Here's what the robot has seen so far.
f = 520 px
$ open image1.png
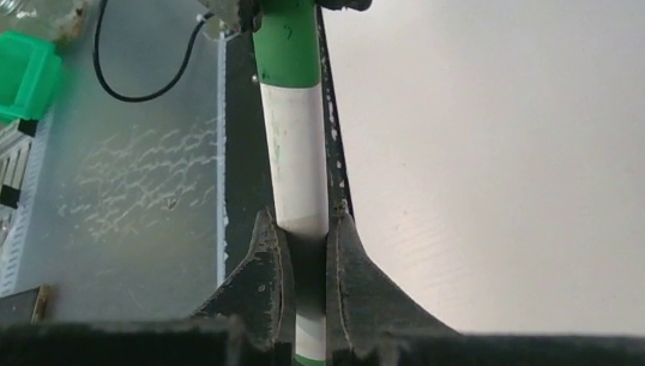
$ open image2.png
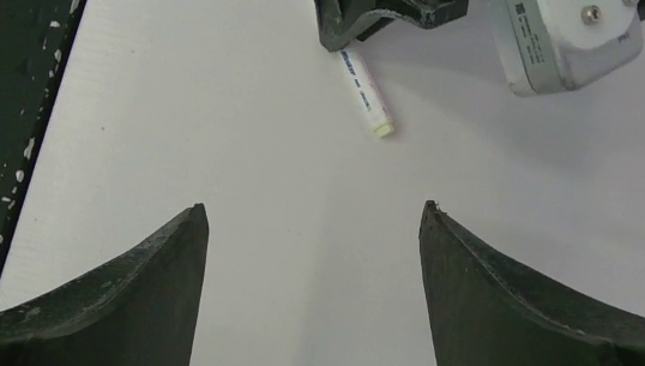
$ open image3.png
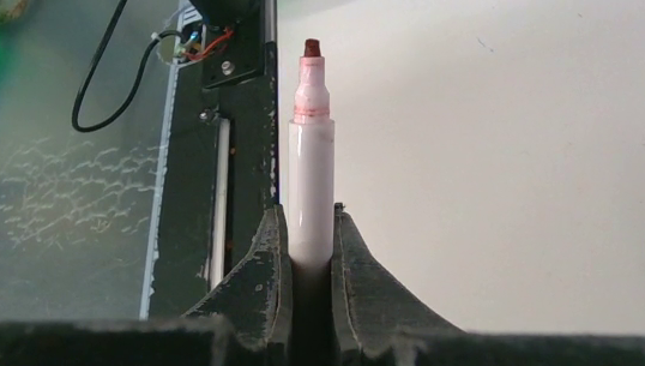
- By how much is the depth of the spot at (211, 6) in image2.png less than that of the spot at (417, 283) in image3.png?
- 6.8 centimeters
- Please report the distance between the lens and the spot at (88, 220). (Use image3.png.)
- About 51.6 centimeters
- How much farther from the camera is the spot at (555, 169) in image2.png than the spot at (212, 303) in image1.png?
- 24.5 centimeters
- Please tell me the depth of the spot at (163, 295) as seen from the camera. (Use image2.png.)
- About 10.5 centimeters
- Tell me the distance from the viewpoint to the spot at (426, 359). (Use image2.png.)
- About 29.4 centimeters
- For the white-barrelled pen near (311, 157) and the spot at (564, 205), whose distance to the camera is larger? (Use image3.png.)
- The spot at (564, 205)
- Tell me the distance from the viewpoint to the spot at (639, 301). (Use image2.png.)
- About 33.0 centimeters
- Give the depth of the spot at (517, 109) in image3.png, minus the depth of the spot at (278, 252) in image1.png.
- 28.5 centimeters
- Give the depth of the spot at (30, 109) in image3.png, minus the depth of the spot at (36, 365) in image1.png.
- 61.3 centimeters
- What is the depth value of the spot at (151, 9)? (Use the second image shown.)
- About 28.8 centimeters
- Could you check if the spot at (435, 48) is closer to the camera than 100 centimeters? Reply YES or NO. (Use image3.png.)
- YES
